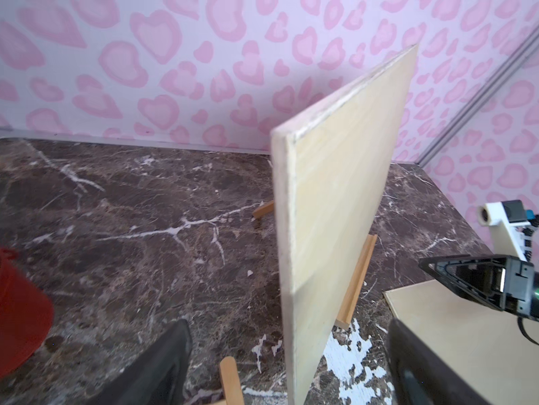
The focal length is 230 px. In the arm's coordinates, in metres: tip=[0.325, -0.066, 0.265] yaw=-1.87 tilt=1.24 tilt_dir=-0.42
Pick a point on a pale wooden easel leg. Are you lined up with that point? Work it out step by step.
Pale wooden easel leg: pixel (231, 383)
Going straight down, the gripper lands at: (214, 394)
Offset right in the image: about 0.012 m
Offset up in the image: about 0.007 m
Image right, in the arm's axes = (cos(yaw), sin(yaw)) = (cos(-1.87), sin(-1.87)) = (-0.295, -0.956)
Image up, in the arm's axes = (-sin(yaw), cos(yaw)) = (0.956, -0.295)
Move = offset right * image right + offset up * image up = 0.012 * (-0.295, -0.956) + 0.007 * (0.956, -0.295) = (0.003, -0.014) m
Goal = tip + move = (0.325, -0.066) + (0.003, -0.014) = (0.328, -0.080) m
Length of the move = sqrt(0.003^2 + (-0.014)^2) = 0.014 m
Lined up (within 0.02 m)? 0.014 < 0.02, so yes
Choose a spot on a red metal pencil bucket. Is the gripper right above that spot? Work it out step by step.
Red metal pencil bucket: pixel (29, 321)
Going straight down, the gripper lands at: (214, 394)
Offset right in the image: about -0.199 m
Offset up in the image: about 0.045 m
Image right, in the arm's axes = (cos(yaw), sin(yaw)) = (cos(-1.87), sin(-1.87)) = (-0.295, -0.956)
Image up, in the arm's axes = (-sin(yaw), cos(yaw)) = (0.956, -0.295)
Move = offset right * image right + offset up * image up = -0.199 * (-0.295, -0.956) + 0.045 * (0.956, -0.295) = (0.102, 0.177) m
Goal = tip + move = (0.325, -0.066) + (0.102, 0.177) = (0.427, 0.111) m
Length of the move = sqrt(0.102^2 + 0.177^2) = 0.204 m
Lined up (within 0.02 m)? 0.204 >= 0.02, so no
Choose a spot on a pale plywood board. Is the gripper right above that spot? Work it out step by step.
Pale plywood board: pixel (332, 146)
Going straight down, the gripper lands at: (214, 394)
Offset right in the image: about 0.004 m
Offset up in the image: about 0.059 m
Image right, in the arm's axes = (cos(yaw), sin(yaw)) = (cos(-1.87), sin(-1.87)) = (-0.295, -0.956)
Image up, in the arm's axes = (-sin(yaw), cos(yaw)) = (0.956, -0.295)
Move = offset right * image right + offset up * image up = 0.004 * (-0.295, -0.956) + 0.059 * (0.956, -0.295) = (0.055, -0.021) m
Goal = tip + move = (0.325, -0.066) + (0.055, -0.021) = (0.380, -0.087) m
Length of the move = sqrt(0.055^2 + (-0.021)^2) = 0.059 m
Lined up (within 0.02 m)? 0.059 >= 0.02, so no
